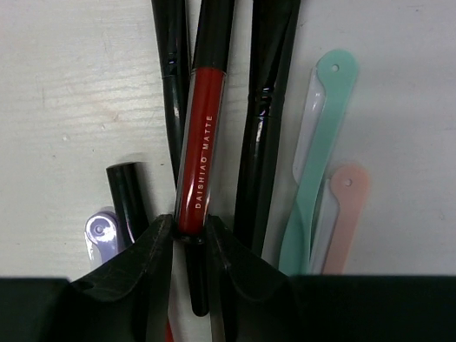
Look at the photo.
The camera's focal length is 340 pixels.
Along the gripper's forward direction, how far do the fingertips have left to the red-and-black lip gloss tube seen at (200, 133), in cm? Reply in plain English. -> Projected onto the approach axis, the distance from the fingertips to the red-and-black lip gloss tube seen at (200, 133) comes to 1.7 centimetres.
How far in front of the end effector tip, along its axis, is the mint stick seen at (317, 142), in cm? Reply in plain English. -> The forward distance from the fingertips along the tool axis to the mint stick seen at (317, 142) is 1.9 centimetres.
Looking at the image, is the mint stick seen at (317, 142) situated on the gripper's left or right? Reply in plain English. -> To reach the mint stick seen at (317, 142), the hand has to go right.
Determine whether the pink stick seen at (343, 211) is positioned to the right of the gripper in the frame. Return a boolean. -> True
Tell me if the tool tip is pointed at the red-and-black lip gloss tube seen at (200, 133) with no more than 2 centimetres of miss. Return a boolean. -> False
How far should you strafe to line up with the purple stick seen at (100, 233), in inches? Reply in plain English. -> The horizontal offset in the image from the tool tip to the purple stick seen at (100, 233) is 1.6 inches to the left.
